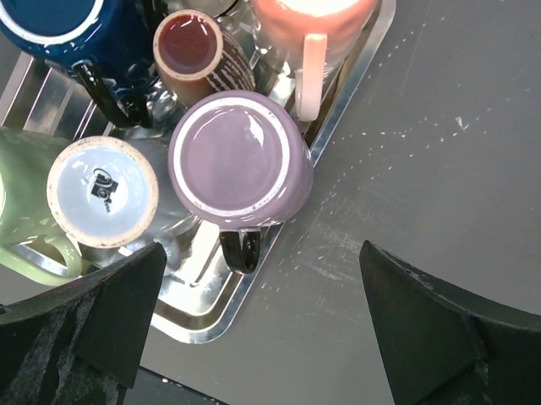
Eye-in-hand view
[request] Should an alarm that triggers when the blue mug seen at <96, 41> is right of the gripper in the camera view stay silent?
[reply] yes
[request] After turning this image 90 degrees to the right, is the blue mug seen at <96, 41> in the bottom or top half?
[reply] top
